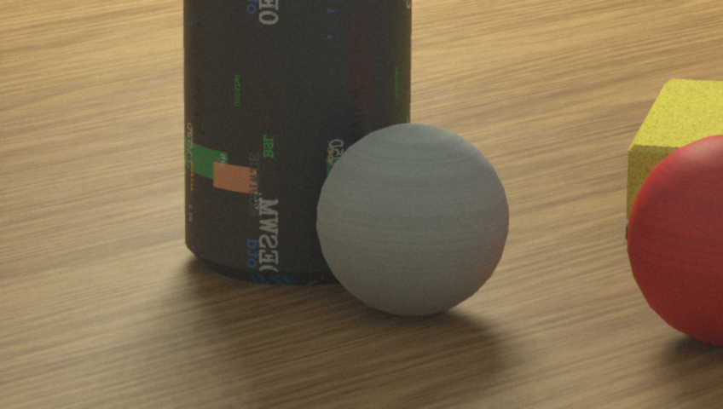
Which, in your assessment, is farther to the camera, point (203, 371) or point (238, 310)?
point (238, 310)

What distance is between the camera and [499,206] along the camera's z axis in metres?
0.864

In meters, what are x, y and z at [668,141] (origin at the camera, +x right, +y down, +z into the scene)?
(0.099, -0.020, 0.955)

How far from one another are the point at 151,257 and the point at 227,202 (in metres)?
0.047

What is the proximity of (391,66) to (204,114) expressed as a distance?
59 mm

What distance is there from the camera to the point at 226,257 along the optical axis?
2.981ft

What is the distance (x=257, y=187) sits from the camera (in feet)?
2.945

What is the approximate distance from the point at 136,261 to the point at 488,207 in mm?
133

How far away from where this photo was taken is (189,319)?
2.873 ft

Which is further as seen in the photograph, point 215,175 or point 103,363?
point 215,175

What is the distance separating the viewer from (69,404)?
800mm

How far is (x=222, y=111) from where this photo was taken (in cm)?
89.8

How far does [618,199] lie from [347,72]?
15.8cm

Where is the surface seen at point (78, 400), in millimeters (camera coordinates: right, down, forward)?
(-76, 53, 803)

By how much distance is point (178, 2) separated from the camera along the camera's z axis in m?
1.345

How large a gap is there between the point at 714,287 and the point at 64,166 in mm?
306

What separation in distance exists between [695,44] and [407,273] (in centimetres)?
43.8

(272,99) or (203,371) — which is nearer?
(203,371)

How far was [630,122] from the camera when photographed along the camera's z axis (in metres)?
1.123

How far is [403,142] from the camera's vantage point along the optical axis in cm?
86.0

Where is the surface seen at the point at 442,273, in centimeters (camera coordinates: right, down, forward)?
(2.3, 2.0, 85.4)
